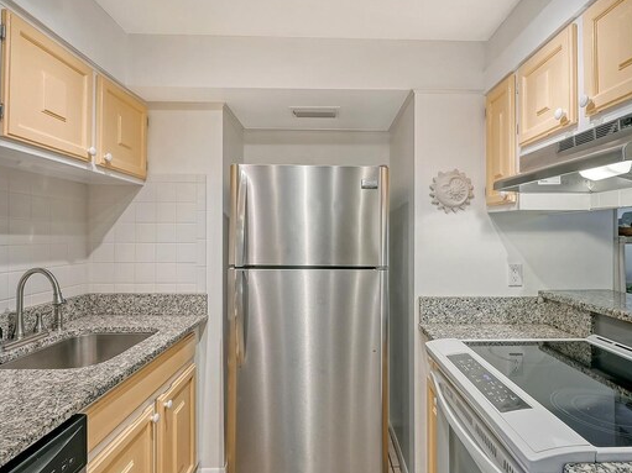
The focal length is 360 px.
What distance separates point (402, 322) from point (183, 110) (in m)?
1.81

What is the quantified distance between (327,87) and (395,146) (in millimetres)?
751

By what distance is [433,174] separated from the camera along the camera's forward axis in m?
1.88

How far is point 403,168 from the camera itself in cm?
216

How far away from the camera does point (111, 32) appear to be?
178cm

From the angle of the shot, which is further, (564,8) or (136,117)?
(136,117)

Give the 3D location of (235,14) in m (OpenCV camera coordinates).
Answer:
(-0.38, -1.05, 1.71)

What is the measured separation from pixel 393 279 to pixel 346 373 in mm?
823

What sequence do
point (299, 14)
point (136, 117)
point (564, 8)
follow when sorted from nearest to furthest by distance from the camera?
1. point (564, 8)
2. point (299, 14)
3. point (136, 117)

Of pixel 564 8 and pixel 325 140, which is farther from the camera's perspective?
pixel 325 140

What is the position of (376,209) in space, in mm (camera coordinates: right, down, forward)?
(311, -139, 1819)

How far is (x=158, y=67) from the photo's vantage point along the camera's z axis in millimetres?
1920

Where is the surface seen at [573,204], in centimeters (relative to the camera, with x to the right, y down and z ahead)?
(120, -15, 163)

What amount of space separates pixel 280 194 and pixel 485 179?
3.56 ft

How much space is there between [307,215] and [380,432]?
116 cm

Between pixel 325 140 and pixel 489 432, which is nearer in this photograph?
pixel 489 432

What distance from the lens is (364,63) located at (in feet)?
6.17

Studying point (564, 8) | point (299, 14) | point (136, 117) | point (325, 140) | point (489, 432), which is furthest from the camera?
point (325, 140)

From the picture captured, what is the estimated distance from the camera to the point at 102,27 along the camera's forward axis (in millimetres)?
1695

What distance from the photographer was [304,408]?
182 cm

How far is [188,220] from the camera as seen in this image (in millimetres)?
2113

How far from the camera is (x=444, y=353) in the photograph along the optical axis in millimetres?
1428

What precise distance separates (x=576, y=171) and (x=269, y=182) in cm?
128
